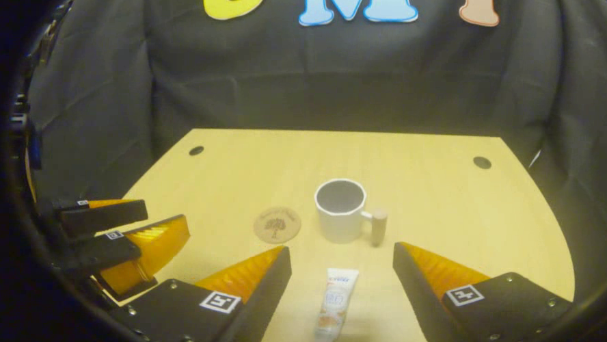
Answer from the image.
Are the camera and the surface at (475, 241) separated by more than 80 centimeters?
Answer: nope
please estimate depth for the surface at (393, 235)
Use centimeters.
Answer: about 38.1 centimeters
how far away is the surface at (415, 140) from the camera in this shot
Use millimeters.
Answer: about 603 millimeters
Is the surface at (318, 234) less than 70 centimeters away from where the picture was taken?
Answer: yep
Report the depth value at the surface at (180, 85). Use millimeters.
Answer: about 729 millimeters
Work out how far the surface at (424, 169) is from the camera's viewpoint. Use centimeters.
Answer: about 50.2 centimeters
